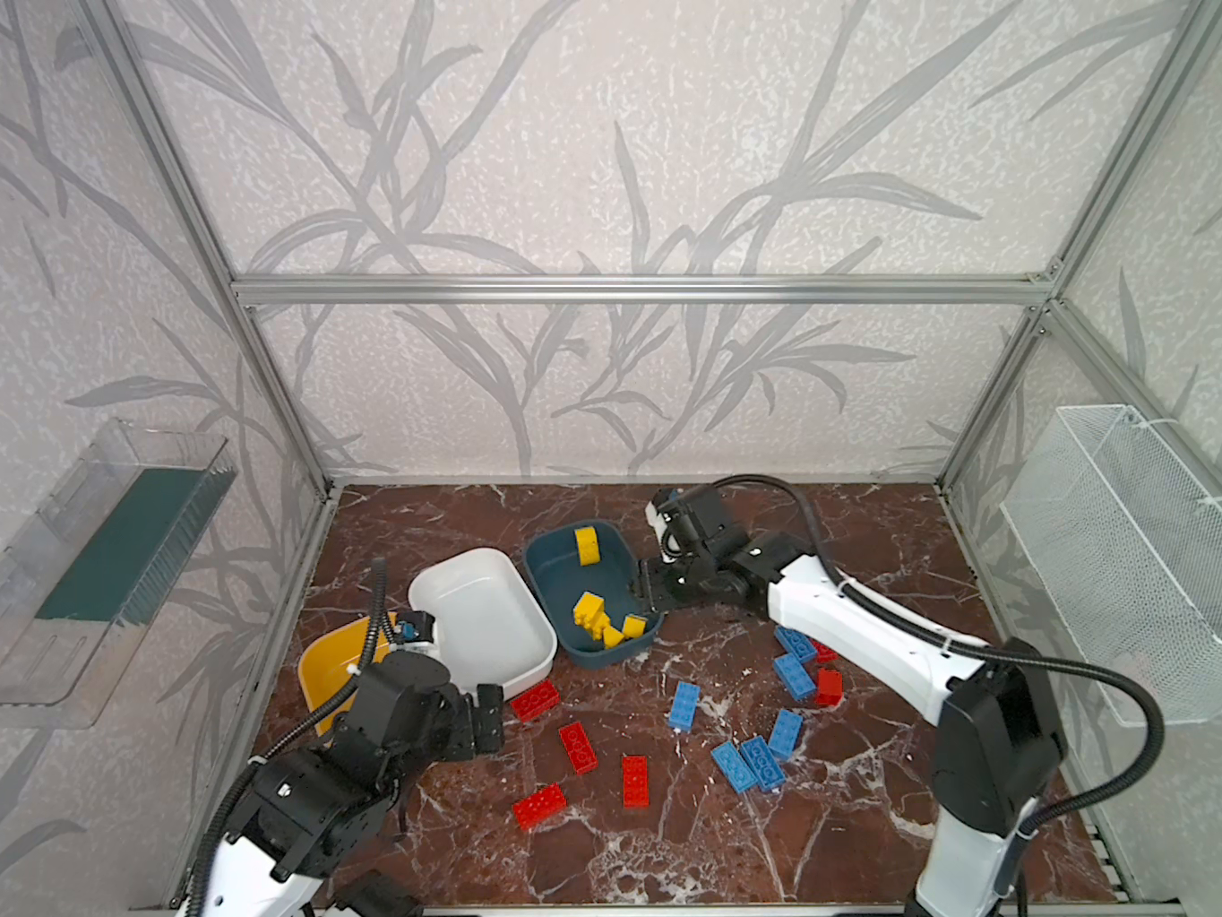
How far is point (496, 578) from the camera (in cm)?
106.8
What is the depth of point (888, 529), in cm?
115.7
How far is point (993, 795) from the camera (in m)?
0.475
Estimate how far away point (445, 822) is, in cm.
84.5
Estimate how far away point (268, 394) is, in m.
1.071
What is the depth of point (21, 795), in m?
0.648
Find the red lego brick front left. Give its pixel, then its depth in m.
(546, 802), 0.840 m
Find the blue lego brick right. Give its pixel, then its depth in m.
(784, 737), 0.903 m
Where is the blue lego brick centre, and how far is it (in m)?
(685, 705), 0.935 m
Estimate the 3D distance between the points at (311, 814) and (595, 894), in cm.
45.0
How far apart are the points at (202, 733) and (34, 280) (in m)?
0.594
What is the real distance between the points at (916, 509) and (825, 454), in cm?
19.0
